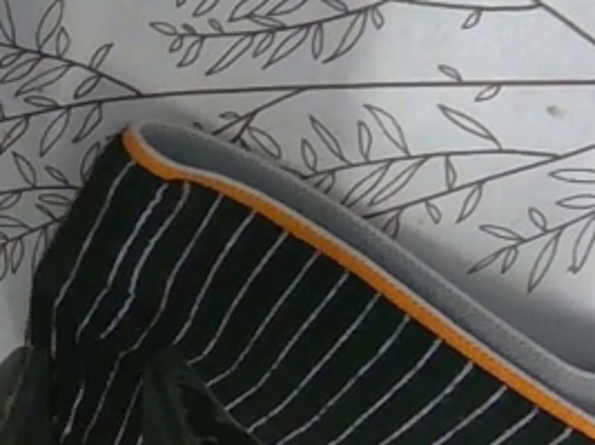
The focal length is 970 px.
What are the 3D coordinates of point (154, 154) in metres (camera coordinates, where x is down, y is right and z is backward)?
(-0.010, -0.020, -0.134)

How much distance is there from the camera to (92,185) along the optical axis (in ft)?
0.447

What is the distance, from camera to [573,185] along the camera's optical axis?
0.471ft

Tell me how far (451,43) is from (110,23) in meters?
0.045

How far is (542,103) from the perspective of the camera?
138 mm

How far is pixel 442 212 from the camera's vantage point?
14.3cm

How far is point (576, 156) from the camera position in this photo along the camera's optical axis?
0.142m

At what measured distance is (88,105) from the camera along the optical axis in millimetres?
133

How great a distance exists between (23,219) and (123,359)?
0.086 ft

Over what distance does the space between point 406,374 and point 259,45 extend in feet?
0.172

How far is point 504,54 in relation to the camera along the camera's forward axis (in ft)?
0.443

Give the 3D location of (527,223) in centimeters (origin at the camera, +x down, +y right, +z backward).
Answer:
(0.0, 3.1, -14.5)

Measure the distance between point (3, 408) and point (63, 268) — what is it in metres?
0.035

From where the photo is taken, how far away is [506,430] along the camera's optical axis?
0.489 feet

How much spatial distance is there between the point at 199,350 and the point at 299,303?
0.017m

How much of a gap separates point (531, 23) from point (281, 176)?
0.038 m

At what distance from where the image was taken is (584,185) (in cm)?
14.4

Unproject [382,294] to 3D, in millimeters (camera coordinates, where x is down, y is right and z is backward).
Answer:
(10, 11, -142)
